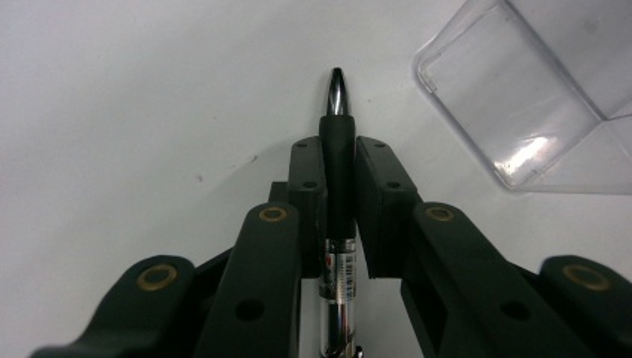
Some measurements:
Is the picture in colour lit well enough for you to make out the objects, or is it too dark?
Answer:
Lit well enough
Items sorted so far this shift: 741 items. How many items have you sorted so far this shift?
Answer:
I have sorted 741 items so far this shift.
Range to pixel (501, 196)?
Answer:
11.3cm
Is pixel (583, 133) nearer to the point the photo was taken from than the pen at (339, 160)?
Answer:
no
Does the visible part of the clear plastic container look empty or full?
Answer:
It looks empty
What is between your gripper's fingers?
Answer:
A pen with a dark grip and a silver tip is between my fingers.
